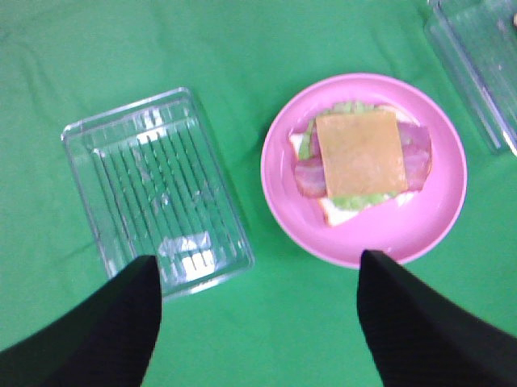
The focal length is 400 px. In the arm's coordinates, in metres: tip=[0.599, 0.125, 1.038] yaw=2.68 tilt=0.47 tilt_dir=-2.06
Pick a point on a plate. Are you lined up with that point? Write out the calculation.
Plate: at (405, 230)
Where the gripper would land: (245, 235)
Gap right in the picture: about 0.169 m
Gap up in the picture: about 0.009 m
Picture right, in the arm's axes = (cos(yaw), sin(yaw)) = (cos(2.68), sin(2.68)) = (-0.895, 0.445)
Picture up, in the arm's axes = (-sin(yaw), cos(yaw)) = (-0.445, -0.895)
Move = gap right * picture right + gap up * picture up = 0.169 * (-0.895, 0.445) + 0.009 * (-0.445, -0.895) = (-0.155, 0.067) m
Target = tip + move = (0.599, 0.125) + (-0.155, 0.067) = (0.444, 0.192) m
Length of the move = sqrt((-0.155)^2 + 0.067^2) = 0.169 m
Lined up (within 0.02 m)? 0.169 >= 0.02, so no
